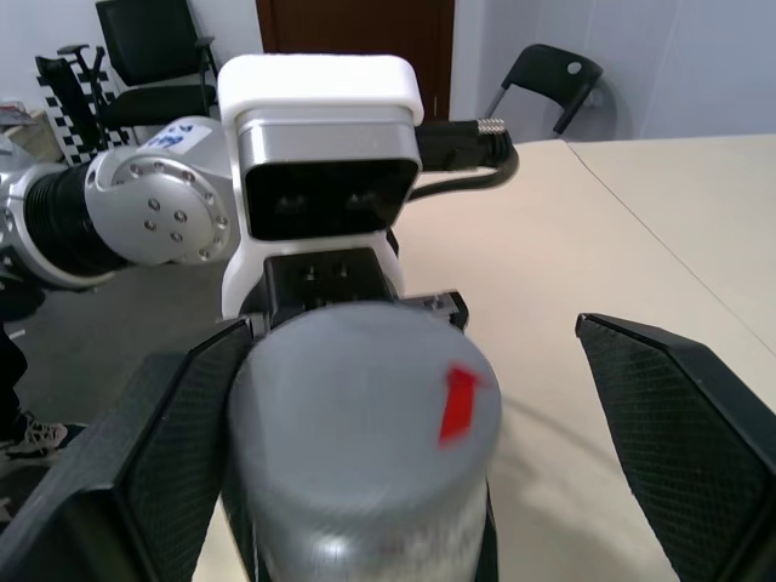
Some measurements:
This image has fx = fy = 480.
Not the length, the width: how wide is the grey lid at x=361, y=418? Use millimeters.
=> 45 mm
